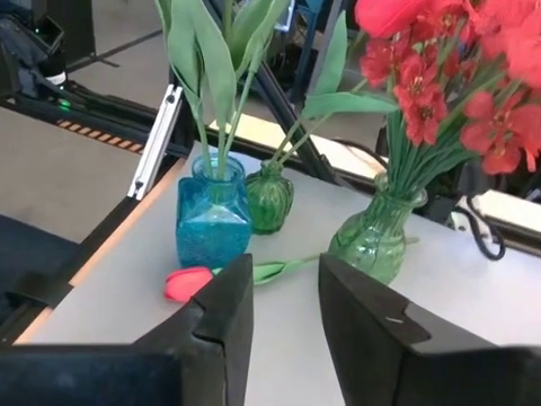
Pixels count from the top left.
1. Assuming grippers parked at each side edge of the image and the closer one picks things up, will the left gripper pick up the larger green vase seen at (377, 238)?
No
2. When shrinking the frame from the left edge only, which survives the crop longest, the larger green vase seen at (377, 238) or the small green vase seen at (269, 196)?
The larger green vase
